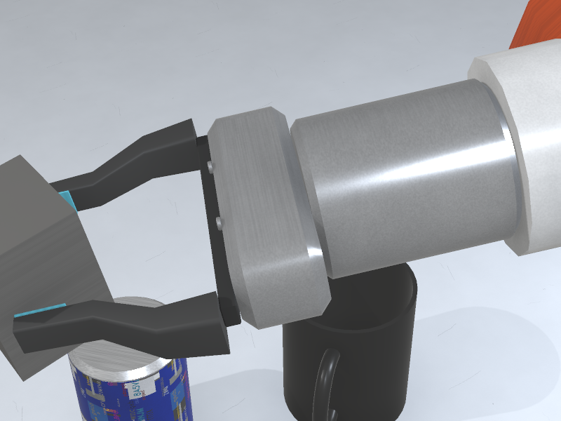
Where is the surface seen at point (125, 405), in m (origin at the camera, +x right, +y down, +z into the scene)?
(-0.096, 0.121, 0.591)

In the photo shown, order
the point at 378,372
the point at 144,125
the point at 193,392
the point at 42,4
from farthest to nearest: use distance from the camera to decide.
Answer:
1. the point at 42,4
2. the point at 144,125
3. the point at 193,392
4. the point at 378,372

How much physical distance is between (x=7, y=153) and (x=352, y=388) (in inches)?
18.99

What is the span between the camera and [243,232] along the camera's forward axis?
336mm

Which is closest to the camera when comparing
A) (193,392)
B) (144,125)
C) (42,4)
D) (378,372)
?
(378,372)

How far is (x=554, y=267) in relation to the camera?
0.808 m

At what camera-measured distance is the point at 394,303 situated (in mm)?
684

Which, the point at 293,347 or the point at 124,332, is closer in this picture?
the point at 124,332

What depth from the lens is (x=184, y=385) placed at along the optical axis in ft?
2.035

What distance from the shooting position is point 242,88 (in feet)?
3.412

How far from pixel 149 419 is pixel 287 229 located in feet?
1.023

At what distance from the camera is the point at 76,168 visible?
0.928 meters

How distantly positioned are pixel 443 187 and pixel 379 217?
2.5 cm

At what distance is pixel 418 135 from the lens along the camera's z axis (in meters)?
0.342

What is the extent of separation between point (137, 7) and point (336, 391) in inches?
27.77

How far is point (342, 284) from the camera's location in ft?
2.289

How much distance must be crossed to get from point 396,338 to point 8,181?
33.0 centimetres

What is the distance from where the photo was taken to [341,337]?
1.992 feet

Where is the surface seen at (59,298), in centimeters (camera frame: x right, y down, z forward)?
(-8.3, 3.3, 35.7)

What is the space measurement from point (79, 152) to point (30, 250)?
62.6 centimetres

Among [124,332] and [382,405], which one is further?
[382,405]

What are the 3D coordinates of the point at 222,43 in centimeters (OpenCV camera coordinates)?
(-6.8, -19.7, 112.0)
